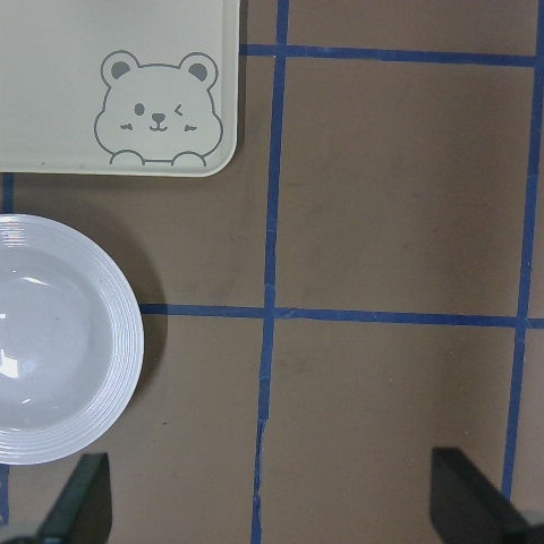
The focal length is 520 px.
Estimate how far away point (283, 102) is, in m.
0.48
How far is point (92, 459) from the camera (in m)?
0.14
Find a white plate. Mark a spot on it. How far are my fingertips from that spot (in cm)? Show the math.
Where the fingertips would meet: at (267, 465), depth ≈ 16.0 cm
White plate: at (17, 323), depth ≈ 48.8 cm
Ahead = object depth - fingertip depth = 48.8 - 16.0 = 32.8 cm
Right of the fingertips ≈ -21.1 cm
Down from the fingertips ≈ -0.9 cm
Straight-line distance = sqrt(ahead^2 + right^2 + down^2) = sqrt(32.8^2 + (-21.1)^2 + (-0.9)^2) = 39.0 cm
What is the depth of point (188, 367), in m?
0.50
